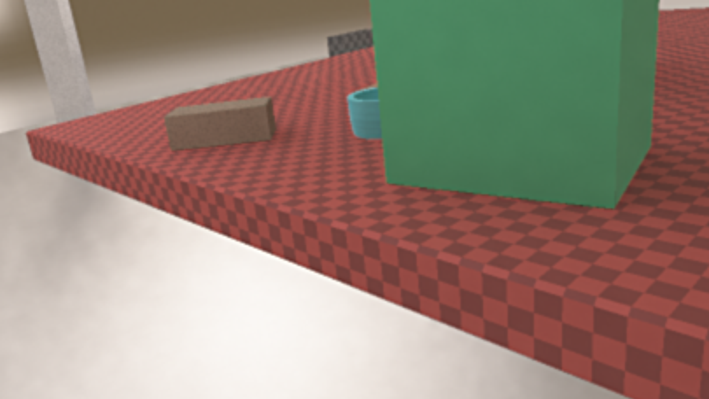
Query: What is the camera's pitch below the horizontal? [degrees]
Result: Approx. 21 degrees
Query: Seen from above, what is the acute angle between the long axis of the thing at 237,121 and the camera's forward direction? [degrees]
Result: Approx. 88 degrees
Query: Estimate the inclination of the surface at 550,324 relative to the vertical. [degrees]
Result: Approx. 0 degrees
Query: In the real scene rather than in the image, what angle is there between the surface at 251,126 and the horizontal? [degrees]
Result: Approx. 90 degrees
